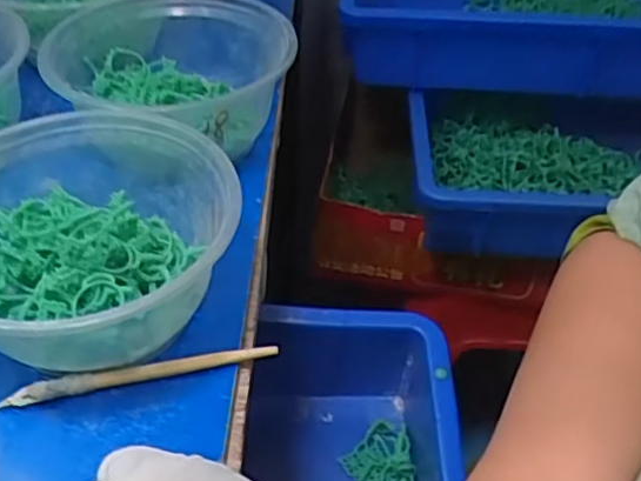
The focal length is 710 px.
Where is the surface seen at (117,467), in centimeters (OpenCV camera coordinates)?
(-6.6, 7.3, 22.1)

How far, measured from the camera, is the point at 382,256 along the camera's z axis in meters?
0.705

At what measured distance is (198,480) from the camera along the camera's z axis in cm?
22.6

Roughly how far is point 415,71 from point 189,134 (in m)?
0.377

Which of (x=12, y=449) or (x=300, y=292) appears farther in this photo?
(x=300, y=292)

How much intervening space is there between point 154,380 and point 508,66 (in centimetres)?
46.6

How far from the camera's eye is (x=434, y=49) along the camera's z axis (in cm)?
63.1

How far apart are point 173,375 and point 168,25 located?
0.798 ft

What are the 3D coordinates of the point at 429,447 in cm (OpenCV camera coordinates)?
(6.5, 12.3, 42.0)

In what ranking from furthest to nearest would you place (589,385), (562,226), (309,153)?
(309,153), (562,226), (589,385)

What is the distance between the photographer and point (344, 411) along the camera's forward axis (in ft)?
1.483

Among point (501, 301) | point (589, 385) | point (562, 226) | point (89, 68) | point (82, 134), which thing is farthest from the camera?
point (501, 301)

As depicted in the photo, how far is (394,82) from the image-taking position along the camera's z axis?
68.1 centimetres

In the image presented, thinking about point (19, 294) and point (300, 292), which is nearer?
point (19, 294)

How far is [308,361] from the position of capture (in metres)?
0.431

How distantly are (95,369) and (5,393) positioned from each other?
1.60 inches

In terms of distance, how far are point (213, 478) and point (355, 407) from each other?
23.1cm

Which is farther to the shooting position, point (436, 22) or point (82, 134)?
point (436, 22)

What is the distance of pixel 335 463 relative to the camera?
42.3cm

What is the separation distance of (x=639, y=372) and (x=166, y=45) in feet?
1.101

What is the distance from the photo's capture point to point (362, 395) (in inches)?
18.07

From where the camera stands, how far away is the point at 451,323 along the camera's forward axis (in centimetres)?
74.9

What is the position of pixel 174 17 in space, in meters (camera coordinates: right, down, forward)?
(-0.089, -0.135, 0.437)
